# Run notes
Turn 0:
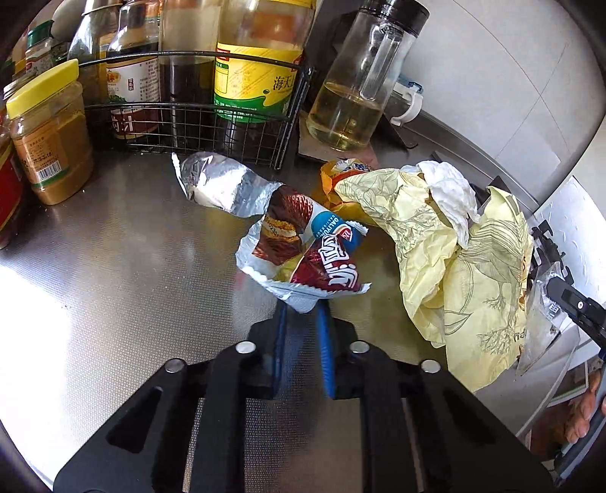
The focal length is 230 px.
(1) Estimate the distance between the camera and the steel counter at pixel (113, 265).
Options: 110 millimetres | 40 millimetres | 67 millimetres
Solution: 110 millimetres
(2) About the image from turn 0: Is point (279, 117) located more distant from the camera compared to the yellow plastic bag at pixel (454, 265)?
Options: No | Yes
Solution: Yes
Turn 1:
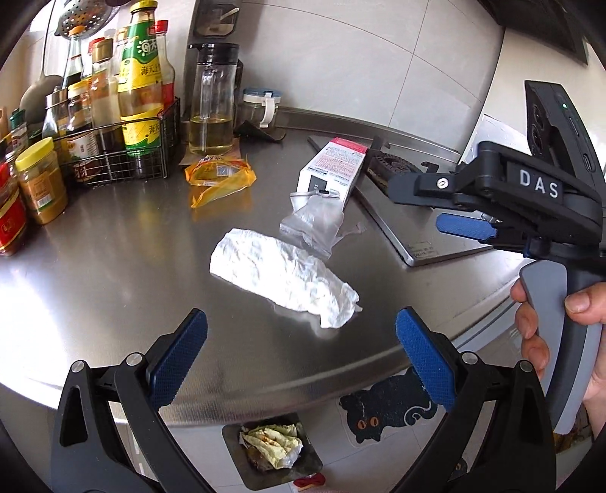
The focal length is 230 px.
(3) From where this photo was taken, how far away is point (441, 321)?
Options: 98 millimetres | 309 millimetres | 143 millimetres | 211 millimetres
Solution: 211 millimetres
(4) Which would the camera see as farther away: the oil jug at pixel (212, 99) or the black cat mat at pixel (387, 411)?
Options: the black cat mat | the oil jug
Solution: the black cat mat
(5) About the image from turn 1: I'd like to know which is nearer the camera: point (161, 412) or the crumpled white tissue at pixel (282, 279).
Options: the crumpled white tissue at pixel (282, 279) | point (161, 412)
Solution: point (161, 412)
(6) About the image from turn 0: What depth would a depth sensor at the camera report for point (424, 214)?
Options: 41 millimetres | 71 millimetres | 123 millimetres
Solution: 123 millimetres
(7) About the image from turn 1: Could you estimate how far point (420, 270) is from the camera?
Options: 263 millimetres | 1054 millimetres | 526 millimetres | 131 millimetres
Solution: 263 millimetres
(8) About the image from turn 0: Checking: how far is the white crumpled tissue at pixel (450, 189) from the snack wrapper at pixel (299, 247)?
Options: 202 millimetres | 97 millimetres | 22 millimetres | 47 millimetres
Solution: 97 millimetres
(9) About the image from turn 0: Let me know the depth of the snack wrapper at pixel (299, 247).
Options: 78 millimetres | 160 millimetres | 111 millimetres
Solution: 111 millimetres
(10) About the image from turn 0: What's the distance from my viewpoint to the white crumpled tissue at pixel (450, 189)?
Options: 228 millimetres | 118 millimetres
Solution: 118 millimetres
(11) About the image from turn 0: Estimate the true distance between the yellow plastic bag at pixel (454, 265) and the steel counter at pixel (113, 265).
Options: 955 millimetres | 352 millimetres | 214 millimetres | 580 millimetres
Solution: 214 millimetres
